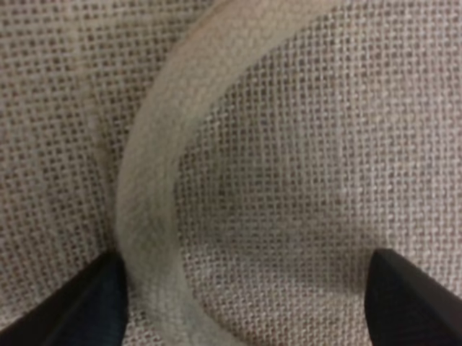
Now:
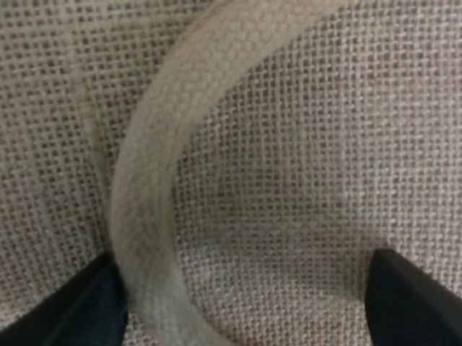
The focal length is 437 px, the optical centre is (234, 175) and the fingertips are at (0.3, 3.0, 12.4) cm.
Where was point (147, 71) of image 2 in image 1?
[150, 68]
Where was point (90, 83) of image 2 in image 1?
[94, 80]
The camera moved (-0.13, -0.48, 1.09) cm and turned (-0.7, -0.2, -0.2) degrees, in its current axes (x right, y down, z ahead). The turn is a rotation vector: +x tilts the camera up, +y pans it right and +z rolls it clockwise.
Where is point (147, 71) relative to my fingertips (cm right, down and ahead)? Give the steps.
Match in image 1: (150, 68)
Lens distortion: small
Without the rotation = (150, 68) rotated by (0.7, 0.2, 0.2) degrees = (152, 62)
Shift in y = 62 - 71 = -9 px, too small to triangulate
Estimated depth ≈ 10.6 cm
Right of the camera = (x - centre x) * depth / focal length = (147 - 234) * 10.6 / 437 = -2.1 cm
Down from the camera = (y - centre y) * depth / focal length = (71 - 175) * 10.6 / 437 = -2.5 cm
Offset = (right, down, depth) - fingertips = (-2.1, -2.5, 10.6) - (0.3, 3.0, 12.4) = (-2.4, -5.5, -1.8) cm
Between the fingers? no
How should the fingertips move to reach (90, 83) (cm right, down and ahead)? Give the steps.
Match in image 1: (94, 80)
Lens distortion: small
Without the rotation = (94, 80) rotated by (0.7, 0.2, 0.2) degrees = (96, 74)
Shift in y = 74 - 83 = -9 px, too small to triangulate
Estimated depth ≈ 10.6 cm
Right of the camera = (x - centre x) * depth / focal length = (90 - 234) * 10.6 / 437 = -3.5 cm
Down from the camera = (y - centre y) * depth / focal length = (83 - 175) * 10.6 / 437 = -2.2 cm
Offset = (right, down, depth) - fingertips = (-3.5, -2.2, 10.6) - (0.3, 3.0, 12.4) = (-3.8, -5.2, -1.8) cm
Between the fingers? no
